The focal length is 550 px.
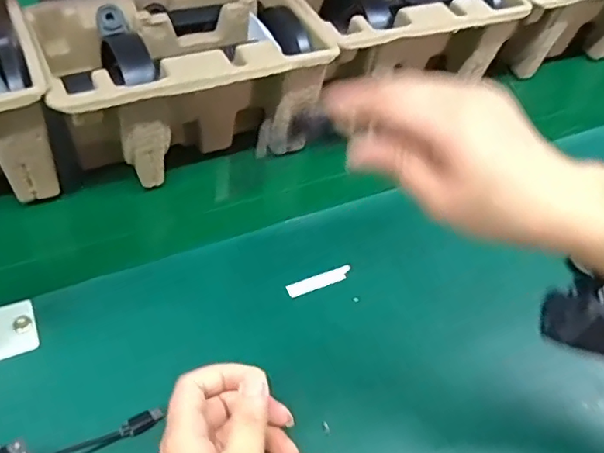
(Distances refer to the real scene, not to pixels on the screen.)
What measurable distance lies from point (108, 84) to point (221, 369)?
0.213 meters

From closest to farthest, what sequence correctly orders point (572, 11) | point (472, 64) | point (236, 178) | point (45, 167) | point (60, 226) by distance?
point (45, 167) < point (60, 226) < point (236, 178) < point (472, 64) < point (572, 11)

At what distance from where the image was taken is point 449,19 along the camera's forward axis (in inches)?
20.18

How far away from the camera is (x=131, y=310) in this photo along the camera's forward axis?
42.6 cm

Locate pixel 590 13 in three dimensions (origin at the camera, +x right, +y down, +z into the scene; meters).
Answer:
(0.327, -0.242, 0.648)

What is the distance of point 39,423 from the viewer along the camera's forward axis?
0.349 metres

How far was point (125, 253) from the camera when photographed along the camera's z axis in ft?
1.600

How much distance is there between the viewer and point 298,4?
48.2 cm

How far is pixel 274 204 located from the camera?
53.5 cm

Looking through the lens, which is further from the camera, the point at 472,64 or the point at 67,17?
the point at 472,64

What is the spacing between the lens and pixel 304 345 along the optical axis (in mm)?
439

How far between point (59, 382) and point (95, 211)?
0.158 m

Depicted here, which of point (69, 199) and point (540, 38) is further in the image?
point (540, 38)

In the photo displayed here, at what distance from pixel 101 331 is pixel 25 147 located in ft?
0.483

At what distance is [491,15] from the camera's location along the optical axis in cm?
52.8

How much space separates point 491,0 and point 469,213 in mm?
375

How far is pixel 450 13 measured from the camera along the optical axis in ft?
1.692

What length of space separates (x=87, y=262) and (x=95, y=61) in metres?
0.176

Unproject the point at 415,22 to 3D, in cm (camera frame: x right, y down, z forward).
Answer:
(10.1, -18.1, 49.7)

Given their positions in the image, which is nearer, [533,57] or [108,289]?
[108,289]

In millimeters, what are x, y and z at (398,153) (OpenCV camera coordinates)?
(50, -38, 291)

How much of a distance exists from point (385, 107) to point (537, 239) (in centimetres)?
9.8

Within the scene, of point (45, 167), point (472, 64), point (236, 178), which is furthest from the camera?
point (472, 64)
